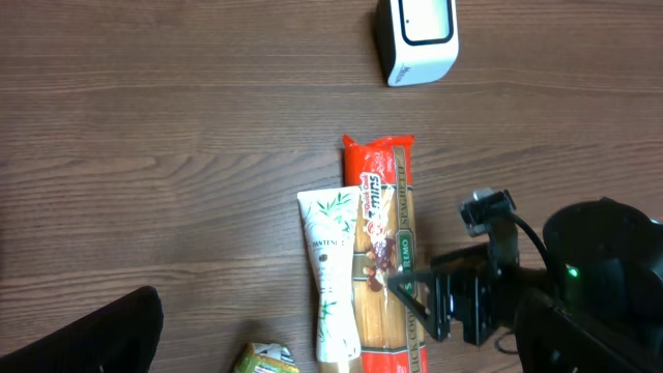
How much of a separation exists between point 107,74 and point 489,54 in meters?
0.529

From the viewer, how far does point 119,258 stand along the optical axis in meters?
0.362

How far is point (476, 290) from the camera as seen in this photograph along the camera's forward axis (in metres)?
0.286

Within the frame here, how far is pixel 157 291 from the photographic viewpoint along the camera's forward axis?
14.27 inches

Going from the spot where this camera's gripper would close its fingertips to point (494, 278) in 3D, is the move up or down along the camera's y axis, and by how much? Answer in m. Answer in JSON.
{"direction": "down", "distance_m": 0.047}

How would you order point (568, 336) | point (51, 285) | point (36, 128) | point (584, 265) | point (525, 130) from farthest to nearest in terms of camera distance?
1. point (525, 130)
2. point (36, 128)
3. point (51, 285)
4. point (584, 265)
5. point (568, 336)

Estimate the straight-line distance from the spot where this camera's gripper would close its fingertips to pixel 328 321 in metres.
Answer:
0.265

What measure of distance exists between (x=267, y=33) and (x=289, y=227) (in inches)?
10.24

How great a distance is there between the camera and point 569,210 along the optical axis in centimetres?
24.0

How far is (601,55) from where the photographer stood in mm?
562

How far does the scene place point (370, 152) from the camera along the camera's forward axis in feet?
1.315

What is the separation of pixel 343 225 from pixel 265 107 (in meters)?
0.182

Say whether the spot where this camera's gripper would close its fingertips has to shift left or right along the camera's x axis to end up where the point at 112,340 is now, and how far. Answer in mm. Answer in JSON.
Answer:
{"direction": "left", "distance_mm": 49}

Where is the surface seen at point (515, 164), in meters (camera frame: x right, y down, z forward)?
(0.265, -0.034, 0.485)

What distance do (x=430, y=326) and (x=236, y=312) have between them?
8.18 inches

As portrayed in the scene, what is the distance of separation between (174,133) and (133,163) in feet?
0.187

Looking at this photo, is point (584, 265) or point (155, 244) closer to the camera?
point (584, 265)

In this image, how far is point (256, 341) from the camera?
37.3cm

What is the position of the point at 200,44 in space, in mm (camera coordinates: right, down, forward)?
(-169, -183, 428)

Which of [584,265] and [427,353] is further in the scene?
[427,353]

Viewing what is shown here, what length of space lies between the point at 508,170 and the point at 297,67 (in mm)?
329

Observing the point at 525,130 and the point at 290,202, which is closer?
the point at 290,202

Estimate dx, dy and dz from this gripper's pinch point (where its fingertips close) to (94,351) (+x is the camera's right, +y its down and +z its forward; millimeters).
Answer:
(-50, 1, -25)

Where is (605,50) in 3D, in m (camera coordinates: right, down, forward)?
(0.464, -0.233, 0.566)

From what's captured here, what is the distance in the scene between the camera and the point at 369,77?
466mm

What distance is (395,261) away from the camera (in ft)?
1.258

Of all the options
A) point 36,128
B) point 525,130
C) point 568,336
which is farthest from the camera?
point 525,130
